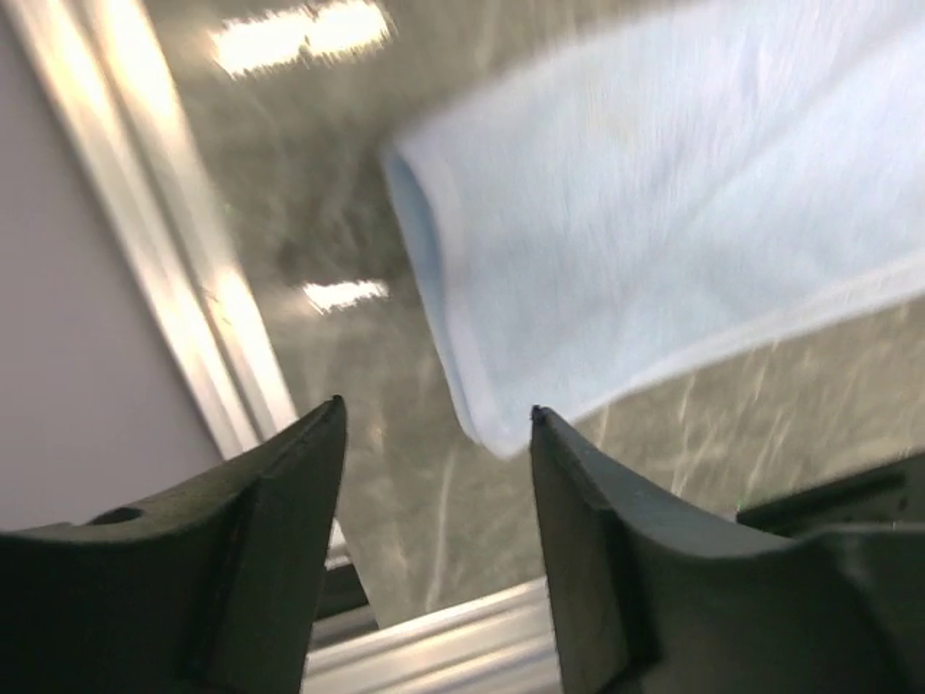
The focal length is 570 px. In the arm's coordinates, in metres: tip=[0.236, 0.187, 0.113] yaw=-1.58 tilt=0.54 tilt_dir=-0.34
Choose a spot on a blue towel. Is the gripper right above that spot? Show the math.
Blue towel: at (685, 191)
Spot straight below the gripper: (401, 304)
Gap right in the image ≈ 0.128 m
Gap up in the image ≈ 0.047 m
Image right, in the arm's axes = (cos(yaw), sin(yaw)) = (cos(-1.58), sin(-1.58)) = (-0.009, -1.000)
Image up, in the arm's axes = (-sin(yaw), cos(yaw)) = (1.000, -0.009)
Move = gap right × image right + gap up × image up = 0.128 × (-0.009, -1.000) + 0.047 × (1.000, -0.009) = (0.046, -0.128) m
Goal = tip + move = (0.236, 0.187) + (0.046, -0.128) = (0.282, 0.059) m
Distance to move = √(0.046² + (-0.128)²) = 0.136 m
Lined up (within 0.02 m)? 0.136 ≥ 0.02, so no
